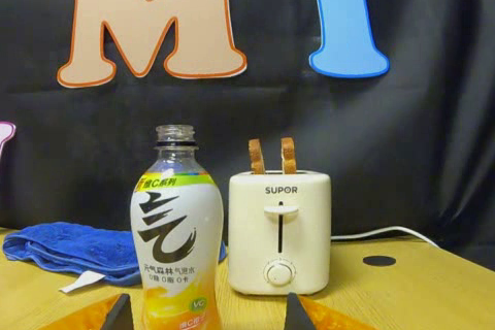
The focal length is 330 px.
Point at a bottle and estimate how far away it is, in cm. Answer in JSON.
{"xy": [175, 210], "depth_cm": 19.6}
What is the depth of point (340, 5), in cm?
58.3
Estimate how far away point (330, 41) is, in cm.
59.5
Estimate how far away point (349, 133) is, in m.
0.611
